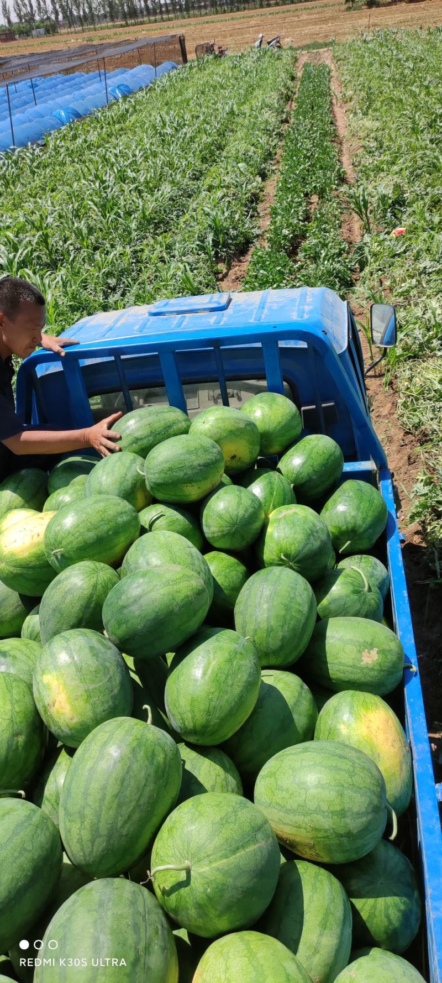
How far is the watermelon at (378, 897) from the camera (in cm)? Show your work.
Edges: (372, 851), (402, 955)
Physical size ≈ 31.1 cm
Size in the image = sqrt((402 - 372)^2 + (955 - 851)^2) = 108 px
Focal length ≈ 640 px
Depth = focal length * physical size / size in the image = 640 * 31.1 / 108 = 184.3 cm
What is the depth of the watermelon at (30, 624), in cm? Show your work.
Edges: (38, 604), (39, 643)
Physical size ≈ 16.1 cm
Size in the image = sqrt((39 - 38)^2 + (643 - 604)^2) = 39 px
Depth = focal length * physical size / size in the image = 640 * 16.1 / 39 = 264.2 cm
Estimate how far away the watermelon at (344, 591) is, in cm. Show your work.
Edges: (315, 596), (381, 596)
Physical size ≈ 28.1 cm
Size in the image = 381 - 315 = 66 px
Depth = focal length * physical size / size in the image = 640 * 28.1 / 66 = 272.5 cm
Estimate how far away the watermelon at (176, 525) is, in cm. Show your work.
Edges: (139, 514), (202, 533)
Physical size ≈ 28.6 cm
Size in the image = sqrt((202 - 139)^2 + (533 - 514)^2) = 66 px
Depth = focal length * physical size / size in the image = 640 * 28.6 / 66 = 277.3 cm
